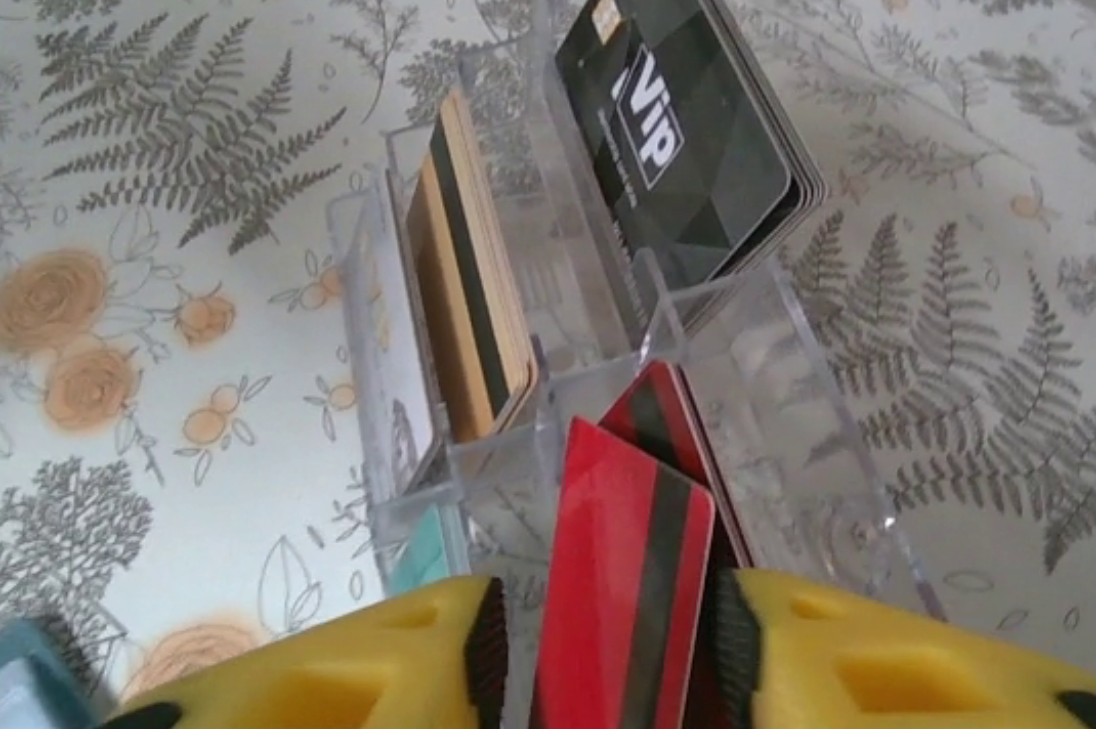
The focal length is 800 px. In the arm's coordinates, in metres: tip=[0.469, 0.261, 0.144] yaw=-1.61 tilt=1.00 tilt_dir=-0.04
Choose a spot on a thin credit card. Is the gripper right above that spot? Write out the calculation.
Thin credit card: at (631, 541)
Going straight down, the gripper lands at: (612, 665)
Gap right in the image ≈ 0.003 m
Gap up in the image ≈ 0.019 m
Image right, in the arm's axes = (cos(yaw), sin(yaw)) = (cos(-1.61), sin(-1.61)) = (-0.039, -0.999)
Image up, in the arm's axes = (-sin(yaw), cos(yaw)) = (0.999, -0.039)
Move = gap right × image right + gap up × image up = 0.003 × (-0.039, -0.999) + 0.019 × (0.999, -0.039) = (0.019, -0.004) m
Target = tip + move = (0.469, 0.261) + (0.019, -0.004) = (0.488, 0.257) m
Length of the move = √(0.019² + (-0.004)²) = 0.019 m
Lined up (within 0.02 m)? 0.019 < 0.02, so yes
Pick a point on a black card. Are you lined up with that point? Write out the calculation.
Black card: at (691, 166)
Going straight down, the gripper lands at: (612, 665)
Gap right in the image ≈ 0.017 m
Gap up in the image ≈ 0.087 m
Image right, in the arm's axes = (cos(yaw), sin(yaw)) = (cos(-1.61), sin(-1.61)) = (-0.039, -0.999)
Image up, in the arm's axes = (-sin(yaw), cos(yaw)) = (0.999, -0.039)
Move = gap right × image right + gap up × image up = 0.017 × (-0.039, -0.999) + 0.087 × (0.999, -0.039) = (0.086, -0.020) m
Target = tip + move = (0.469, 0.261) + (0.086, -0.020) = (0.555, 0.241) m
Length of the move = √(0.086² + (-0.020)²) = 0.088 m
Lined up (within 0.02 m)? 0.088 ≥ 0.02, so no
